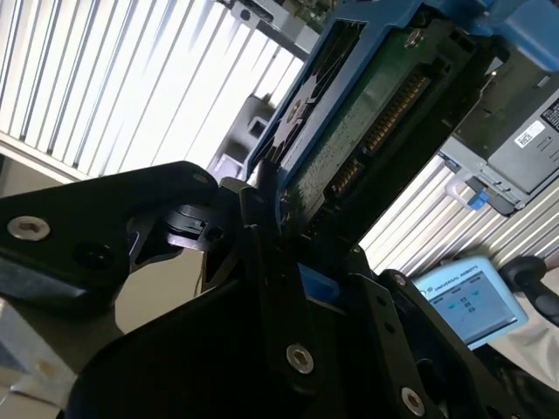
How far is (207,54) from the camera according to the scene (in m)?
0.46

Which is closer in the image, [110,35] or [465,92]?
[465,92]

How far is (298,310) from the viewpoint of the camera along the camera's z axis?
3.12 inches

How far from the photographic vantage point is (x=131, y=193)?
9.0cm

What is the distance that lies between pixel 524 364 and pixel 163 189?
3.839 ft

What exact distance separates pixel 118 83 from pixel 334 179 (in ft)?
1.55

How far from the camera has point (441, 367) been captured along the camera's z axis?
9.6 centimetres

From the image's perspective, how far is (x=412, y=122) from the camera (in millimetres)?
98

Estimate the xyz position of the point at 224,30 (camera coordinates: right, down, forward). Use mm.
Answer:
(-68, -229, 443)

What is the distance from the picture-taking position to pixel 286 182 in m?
0.14

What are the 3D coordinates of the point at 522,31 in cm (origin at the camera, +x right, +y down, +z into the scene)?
(5.7, -4.1, 7.9)

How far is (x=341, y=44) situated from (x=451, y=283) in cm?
55.8

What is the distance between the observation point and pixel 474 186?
1.210 feet

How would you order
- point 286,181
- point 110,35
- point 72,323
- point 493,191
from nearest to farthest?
point 72,323 < point 286,181 < point 493,191 < point 110,35

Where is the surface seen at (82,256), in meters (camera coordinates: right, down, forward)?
(-0.039, 0.010, 0.068)

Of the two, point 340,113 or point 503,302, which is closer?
point 340,113

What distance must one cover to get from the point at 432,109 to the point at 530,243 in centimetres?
62.8

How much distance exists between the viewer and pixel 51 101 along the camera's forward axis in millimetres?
498

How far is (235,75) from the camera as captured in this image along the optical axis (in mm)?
469

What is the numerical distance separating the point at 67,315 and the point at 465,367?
0.10 metres

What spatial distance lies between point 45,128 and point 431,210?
61.4 centimetres

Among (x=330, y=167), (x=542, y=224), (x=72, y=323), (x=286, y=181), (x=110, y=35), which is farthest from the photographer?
(x=542, y=224)

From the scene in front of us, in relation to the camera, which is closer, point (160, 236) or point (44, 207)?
point (44, 207)
